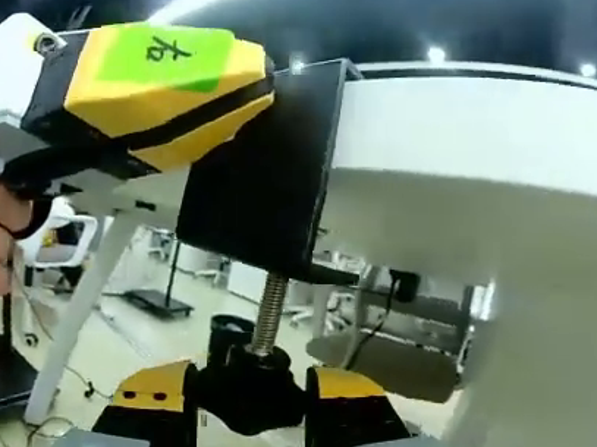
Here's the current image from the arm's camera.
Q: Find the distance between the spot at pixel 148,40 and the camera. I need it in inches. Leave out the unit.
A: 2.4
Q: Does the spot at pixel 453,27 lie farther from the camera than the spot at pixel 368,97? Yes or no?
A: yes
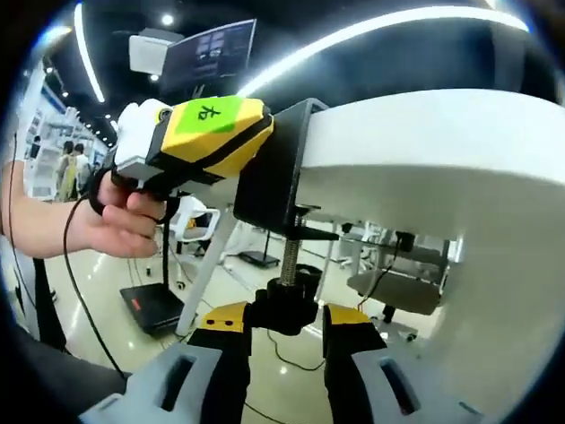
Q: Find the distance between the spot at pixel 278,207 and the camera. I need it in inches. Leave out the unit.
A: 2.8
Q: Does the spot at pixel 287,82 lie farther from the camera than the spot at pixel 296,337? Yes or no?
A: yes
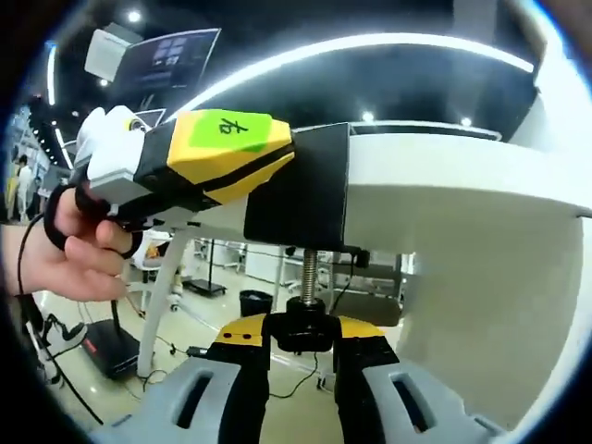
Q: Find the distance between the spot at pixel 433,177 and the camera. I need it in inches. Leave out the unit.
A: 2.4
Q: Does the spot at pixel 371,125 lie farther from the camera than the spot at pixel 307,67? Yes or no?
A: yes
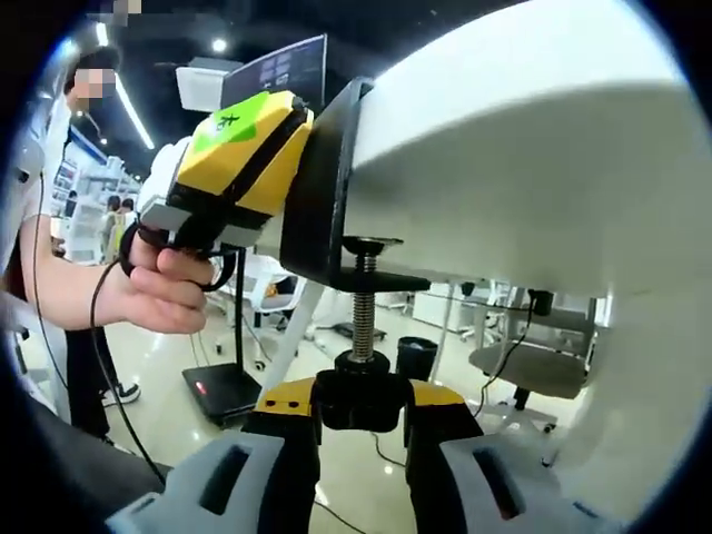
Q: Find the distance between the spot at pixel 249,365 and the camera. I need it in inches. Leave out the unit.
A: 48.3
Q: Does the spot at pixel 415,376 lie farther from the camera than the spot at pixel 165,274? Yes or no?
A: yes
